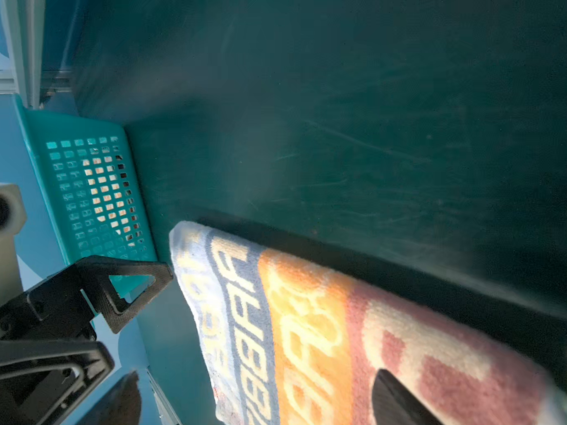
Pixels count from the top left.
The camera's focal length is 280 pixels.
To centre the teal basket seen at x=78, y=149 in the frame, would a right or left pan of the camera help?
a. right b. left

b. left

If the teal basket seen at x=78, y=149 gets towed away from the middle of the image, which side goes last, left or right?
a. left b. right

b. right

